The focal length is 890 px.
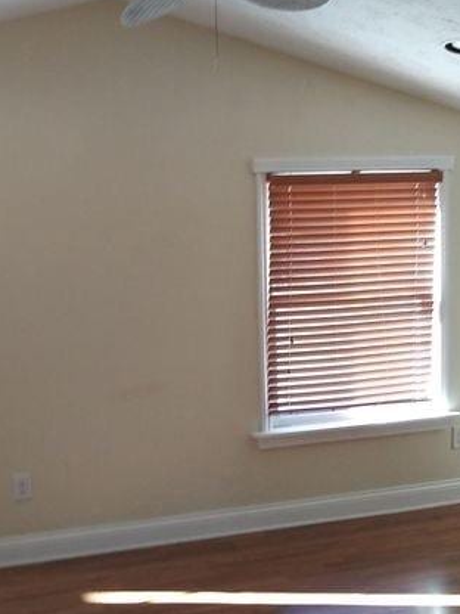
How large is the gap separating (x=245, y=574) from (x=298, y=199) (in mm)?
1946

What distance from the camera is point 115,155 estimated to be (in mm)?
4345

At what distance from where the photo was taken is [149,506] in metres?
4.47

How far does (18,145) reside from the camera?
4.15 metres

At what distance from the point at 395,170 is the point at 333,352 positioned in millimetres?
1043

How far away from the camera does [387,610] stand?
3676 mm

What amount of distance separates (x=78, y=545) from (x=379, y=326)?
6.59 feet

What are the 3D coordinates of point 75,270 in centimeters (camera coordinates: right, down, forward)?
(-75, -17, 428)

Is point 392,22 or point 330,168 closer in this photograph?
point 392,22

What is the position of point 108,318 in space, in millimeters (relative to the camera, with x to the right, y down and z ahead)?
(-600, 55, 4356)

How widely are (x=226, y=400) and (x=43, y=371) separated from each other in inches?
38.3

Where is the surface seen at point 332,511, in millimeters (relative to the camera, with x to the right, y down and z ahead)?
(559, 1119, 4881)

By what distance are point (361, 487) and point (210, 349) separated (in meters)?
1.21

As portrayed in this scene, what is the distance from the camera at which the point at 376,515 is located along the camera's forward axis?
4.95m

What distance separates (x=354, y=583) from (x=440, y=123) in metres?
2.56

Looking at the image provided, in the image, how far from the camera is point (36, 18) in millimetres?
4174

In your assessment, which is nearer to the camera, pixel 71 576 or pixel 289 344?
pixel 71 576

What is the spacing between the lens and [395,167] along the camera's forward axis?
4951 millimetres

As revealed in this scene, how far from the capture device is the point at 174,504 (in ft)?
14.8

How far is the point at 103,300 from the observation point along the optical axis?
4343 millimetres

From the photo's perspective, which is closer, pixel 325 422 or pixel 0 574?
pixel 0 574
